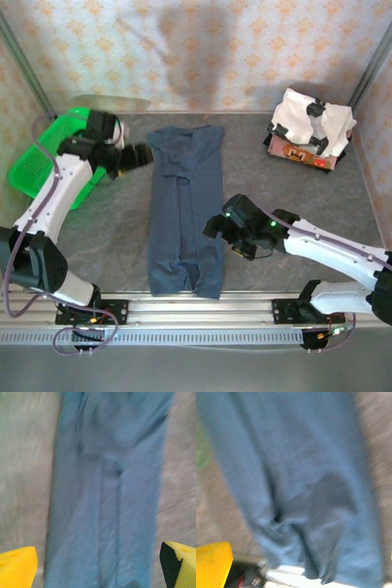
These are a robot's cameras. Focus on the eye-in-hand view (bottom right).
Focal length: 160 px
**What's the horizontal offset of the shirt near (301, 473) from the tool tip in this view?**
Left by 13 millimetres

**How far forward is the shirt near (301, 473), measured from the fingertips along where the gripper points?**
120 millimetres

